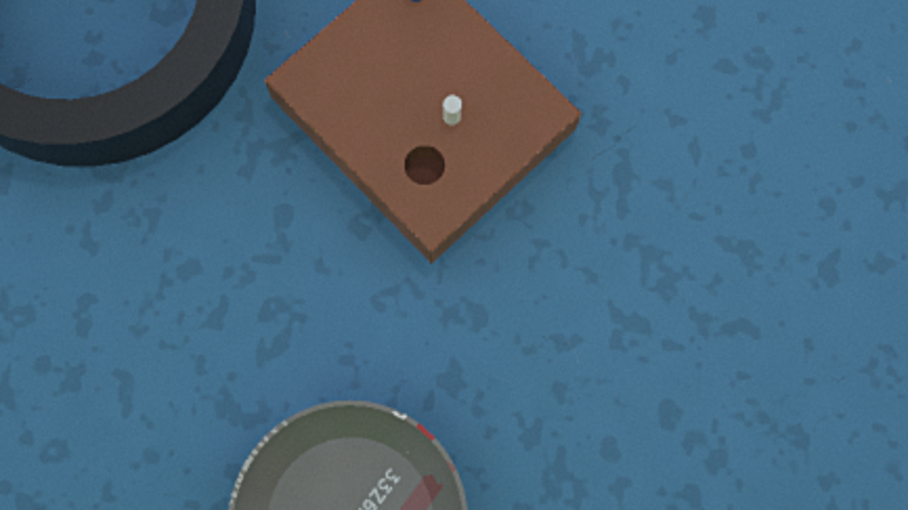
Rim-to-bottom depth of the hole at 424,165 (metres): 0.012
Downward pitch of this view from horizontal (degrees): 78
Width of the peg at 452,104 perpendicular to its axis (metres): 0.005
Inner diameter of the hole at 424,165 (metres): 0.012
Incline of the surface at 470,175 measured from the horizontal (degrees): 0
